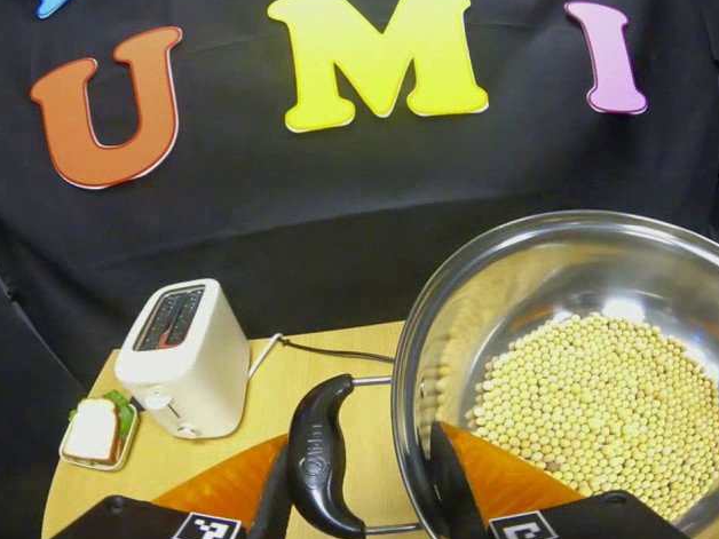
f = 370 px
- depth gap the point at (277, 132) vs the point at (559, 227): 0.364 m
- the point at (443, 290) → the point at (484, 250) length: 0.040 m
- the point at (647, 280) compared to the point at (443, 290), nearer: the point at (443, 290)
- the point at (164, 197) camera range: 0.575 m
